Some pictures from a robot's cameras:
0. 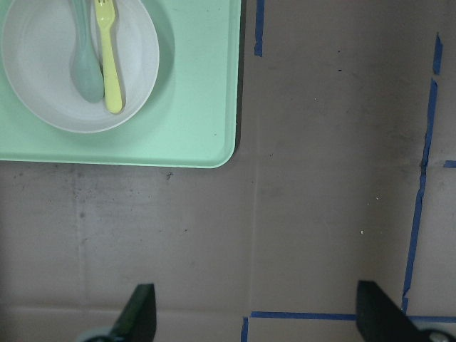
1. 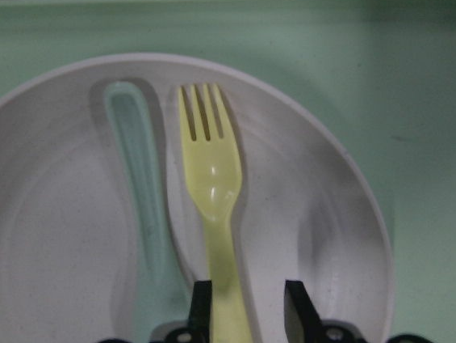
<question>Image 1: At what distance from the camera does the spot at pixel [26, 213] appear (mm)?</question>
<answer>approximately 167 mm</answer>
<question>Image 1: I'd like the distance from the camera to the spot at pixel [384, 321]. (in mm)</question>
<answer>approximately 162 mm</answer>
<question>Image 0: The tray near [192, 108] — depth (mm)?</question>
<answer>approximately 444 mm</answer>
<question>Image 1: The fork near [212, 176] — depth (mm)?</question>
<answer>approximately 160 mm</answer>
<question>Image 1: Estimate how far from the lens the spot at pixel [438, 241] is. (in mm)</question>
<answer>approximately 184 mm</answer>
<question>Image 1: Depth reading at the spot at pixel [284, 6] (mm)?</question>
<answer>approximately 162 mm</answer>
